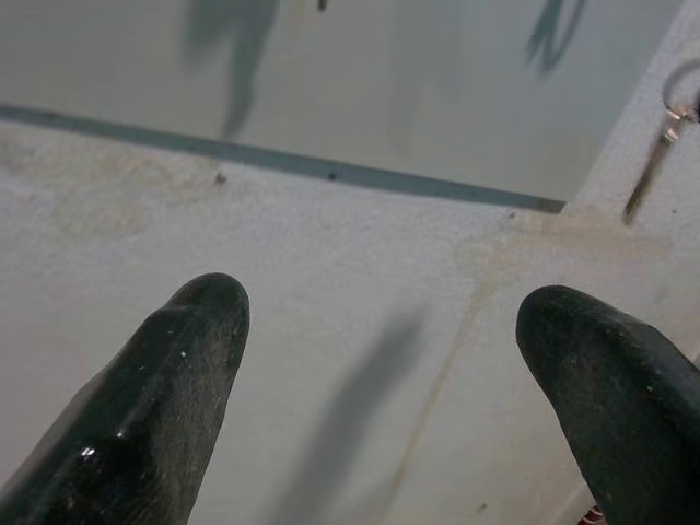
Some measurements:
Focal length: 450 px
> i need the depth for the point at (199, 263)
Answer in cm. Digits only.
19.8
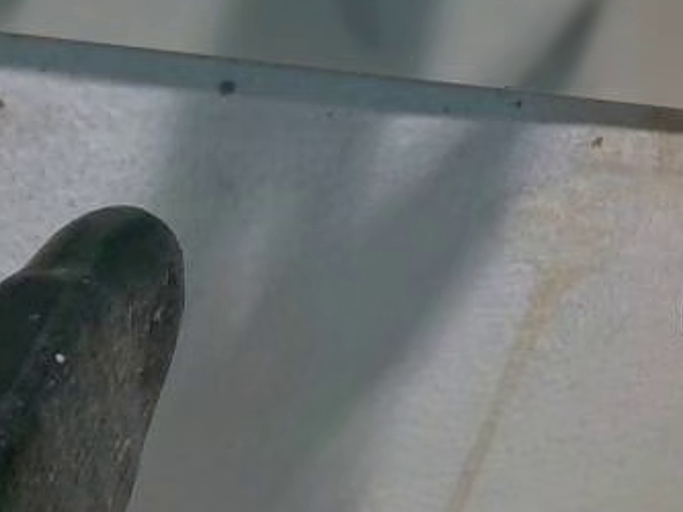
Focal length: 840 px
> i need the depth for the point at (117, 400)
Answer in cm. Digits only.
8.1
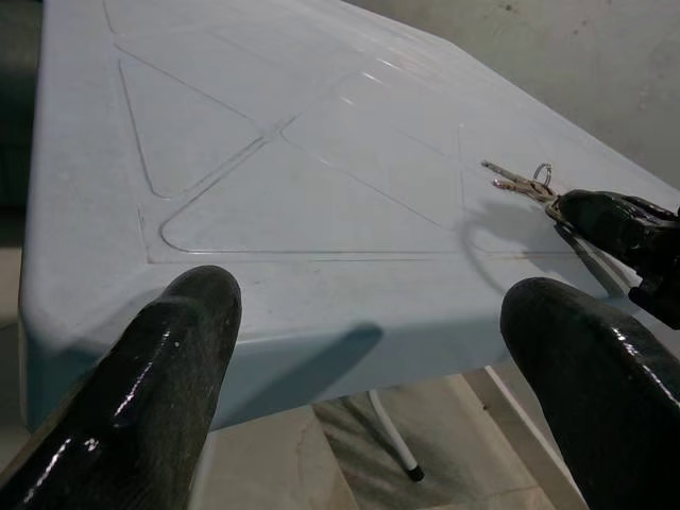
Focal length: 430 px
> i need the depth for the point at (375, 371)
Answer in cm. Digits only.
15.7
